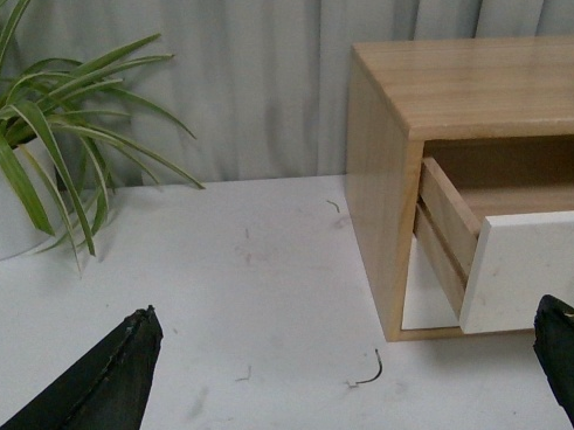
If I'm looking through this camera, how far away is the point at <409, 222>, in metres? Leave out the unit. 0.351
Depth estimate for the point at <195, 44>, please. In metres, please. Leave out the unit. 0.588
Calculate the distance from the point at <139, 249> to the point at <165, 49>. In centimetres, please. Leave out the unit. 25.0
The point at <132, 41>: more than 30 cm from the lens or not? yes
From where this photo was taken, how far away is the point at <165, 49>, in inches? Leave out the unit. 22.8
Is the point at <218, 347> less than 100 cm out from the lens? yes
